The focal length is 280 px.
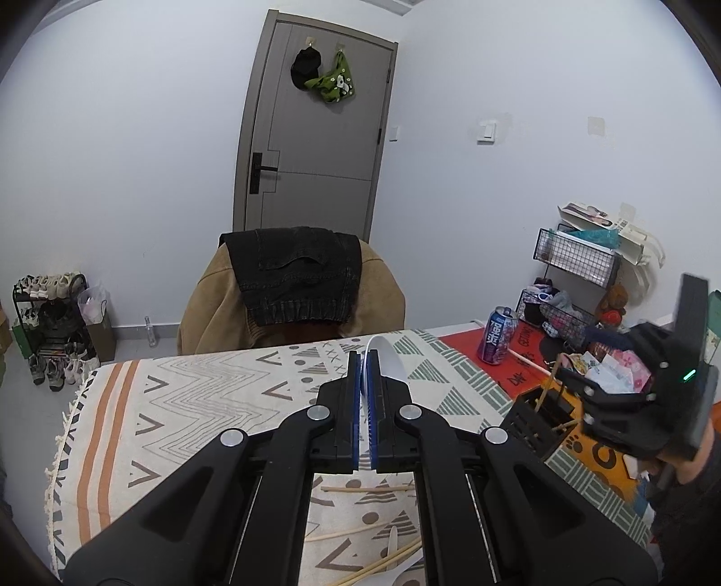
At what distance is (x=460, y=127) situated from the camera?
1.056m

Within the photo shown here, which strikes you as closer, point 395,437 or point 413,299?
point 395,437

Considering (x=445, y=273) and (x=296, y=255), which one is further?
(x=445, y=273)

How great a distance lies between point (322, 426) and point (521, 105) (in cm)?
119.0

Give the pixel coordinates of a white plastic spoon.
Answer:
[383,356]

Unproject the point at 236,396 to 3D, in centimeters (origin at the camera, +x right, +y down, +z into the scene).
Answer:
(-17.6, 15.3, 34.7)

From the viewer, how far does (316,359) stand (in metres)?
0.463

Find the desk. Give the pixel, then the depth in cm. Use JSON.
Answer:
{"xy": [203, 397], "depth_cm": 32.8}

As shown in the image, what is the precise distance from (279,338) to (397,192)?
1247 millimetres

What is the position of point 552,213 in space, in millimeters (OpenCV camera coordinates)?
(651, -254, 751)

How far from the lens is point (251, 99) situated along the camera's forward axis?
1.167 metres

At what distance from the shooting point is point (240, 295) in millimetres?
513

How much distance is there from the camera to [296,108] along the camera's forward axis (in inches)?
51.26

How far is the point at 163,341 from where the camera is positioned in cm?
141.8

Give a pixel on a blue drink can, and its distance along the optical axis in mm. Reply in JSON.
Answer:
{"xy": [498, 336], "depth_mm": 496}

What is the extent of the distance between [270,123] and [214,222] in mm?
635

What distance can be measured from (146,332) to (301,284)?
4.966 ft

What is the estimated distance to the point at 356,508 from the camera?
0.225m

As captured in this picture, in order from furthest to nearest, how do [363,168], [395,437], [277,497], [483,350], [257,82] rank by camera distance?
[363,168]
[257,82]
[483,350]
[395,437]
[277,497]

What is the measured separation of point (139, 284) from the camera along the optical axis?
1.262m

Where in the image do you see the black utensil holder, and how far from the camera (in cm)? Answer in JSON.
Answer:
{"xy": [539, 417], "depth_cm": 22.3}
